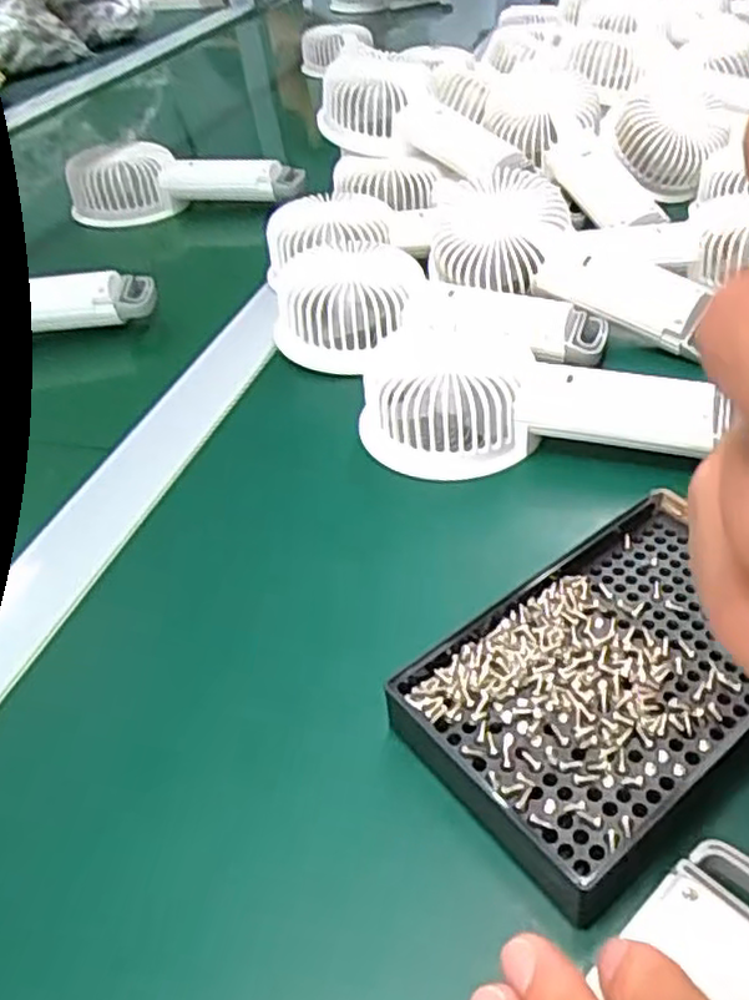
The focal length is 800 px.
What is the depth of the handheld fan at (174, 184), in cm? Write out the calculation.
Edge pixels: (69, 199), (303, 169)
True span ≈ 18.0 cm
Span in pixels = √((303 - 69)² + (199 - 169)²) = 236 px
Distance from the camera = focal length · true span / span in pixels = 800 · 18.0 / 236 = 61.0 cm
